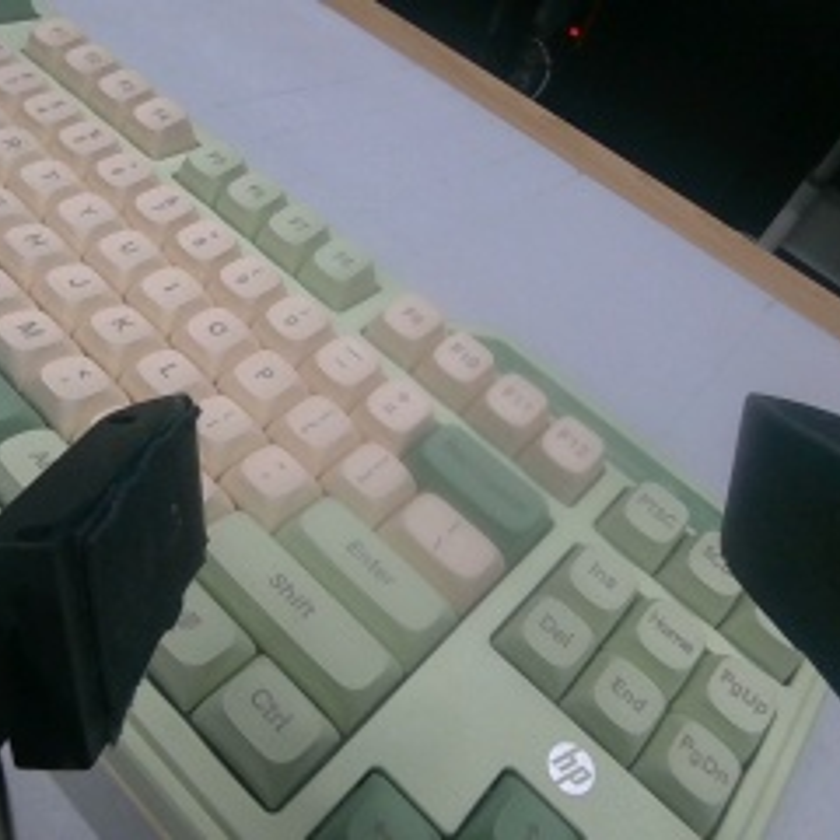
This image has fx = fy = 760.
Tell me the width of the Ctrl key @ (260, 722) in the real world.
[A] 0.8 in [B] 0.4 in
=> A
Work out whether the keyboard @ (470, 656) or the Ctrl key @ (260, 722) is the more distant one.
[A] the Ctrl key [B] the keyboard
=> B
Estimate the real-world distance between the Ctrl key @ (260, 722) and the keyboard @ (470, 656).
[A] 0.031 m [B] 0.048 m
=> B
